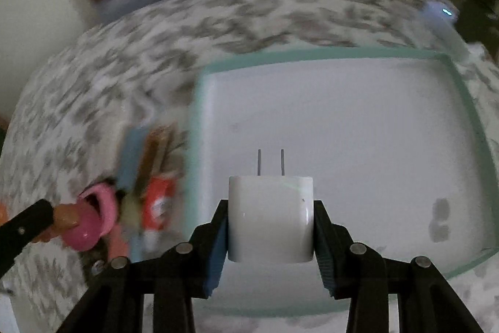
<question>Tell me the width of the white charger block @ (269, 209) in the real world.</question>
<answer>3.8 cm</answer>
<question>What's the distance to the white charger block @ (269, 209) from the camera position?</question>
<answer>9.7 cm</answer>
